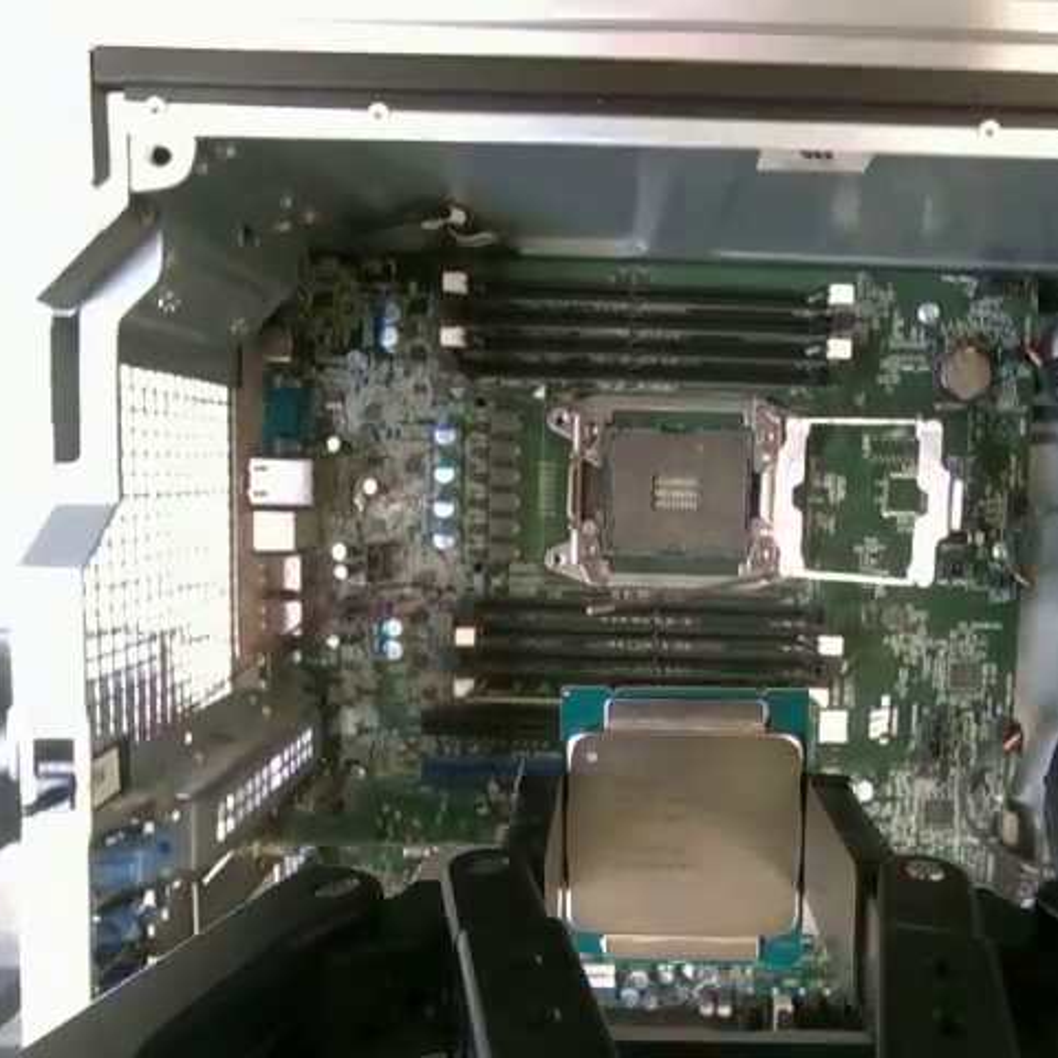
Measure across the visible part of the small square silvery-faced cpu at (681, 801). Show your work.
Physical size ≈ 4.9 cm
Edges: (679, 957), (684, 692)
Apparent size = √((684 − 679)² + (957 − 692)²) = 265 px
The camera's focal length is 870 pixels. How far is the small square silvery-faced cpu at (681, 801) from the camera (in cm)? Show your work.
Distance from the camera = focal length × physical size / apparent size = 870 × 4.9 / 265 = 16.1 cm
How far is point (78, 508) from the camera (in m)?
0.214
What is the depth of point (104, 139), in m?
0.197
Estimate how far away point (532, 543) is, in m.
0.354
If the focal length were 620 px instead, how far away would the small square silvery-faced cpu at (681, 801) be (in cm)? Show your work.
Distance from the camera = focal length × physical size / apparent size = 620 × 4.9 / 265 = 11.5 cm
